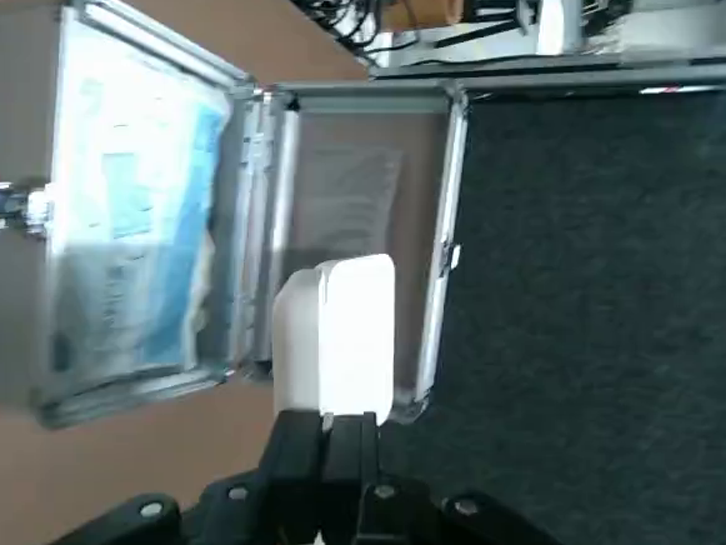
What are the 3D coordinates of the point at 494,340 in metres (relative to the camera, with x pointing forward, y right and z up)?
(0.815, 0.221, -0.115)

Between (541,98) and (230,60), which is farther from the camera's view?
(541,98)

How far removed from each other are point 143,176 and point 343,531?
0.963 feet

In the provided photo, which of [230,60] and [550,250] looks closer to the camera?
[230,60]

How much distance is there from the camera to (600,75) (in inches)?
26.62

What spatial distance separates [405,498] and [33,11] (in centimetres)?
32.3

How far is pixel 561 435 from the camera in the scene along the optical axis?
2.493ft

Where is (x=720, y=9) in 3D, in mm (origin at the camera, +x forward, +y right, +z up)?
(3953, 2859, 2104)

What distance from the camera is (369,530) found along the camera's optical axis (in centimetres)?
8.9

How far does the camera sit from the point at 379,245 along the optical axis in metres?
0.39

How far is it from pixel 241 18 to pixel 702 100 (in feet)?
2.11

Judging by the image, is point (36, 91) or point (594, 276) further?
point (594, 276)

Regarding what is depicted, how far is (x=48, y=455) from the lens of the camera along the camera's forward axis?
0.39m

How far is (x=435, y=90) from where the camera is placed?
353mm

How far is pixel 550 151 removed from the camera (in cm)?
79.1

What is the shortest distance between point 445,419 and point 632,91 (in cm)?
59.1

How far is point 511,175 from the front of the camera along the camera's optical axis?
2.680 ft
